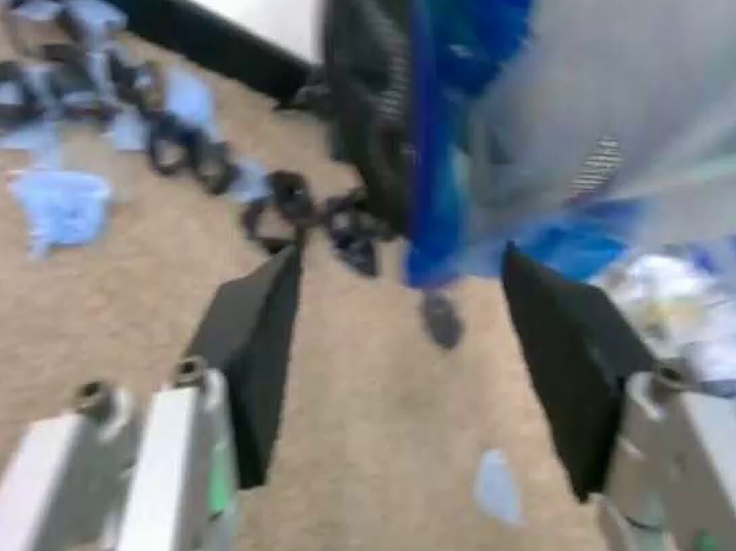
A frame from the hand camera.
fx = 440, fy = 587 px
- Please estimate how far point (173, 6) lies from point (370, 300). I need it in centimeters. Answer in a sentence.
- The real-world distance between point (173, 6) and point (370, 300) is approximately 29.7 centimeters.
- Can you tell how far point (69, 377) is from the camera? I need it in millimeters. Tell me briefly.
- Measured from the camera, point (69, 377) is 284 millimeters away.
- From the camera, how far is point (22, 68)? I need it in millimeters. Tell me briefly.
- Measured from the camera, point (22, 68) is 356 millimeters away.
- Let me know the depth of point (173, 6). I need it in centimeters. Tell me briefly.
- The distance from the camera to point (173, 6) is 43.9 centimeters.
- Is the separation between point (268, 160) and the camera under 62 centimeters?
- Yes.
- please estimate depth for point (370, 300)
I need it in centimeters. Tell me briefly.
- In camera coordinates, point (370, 300) has a depth of 45.0 centimeters.
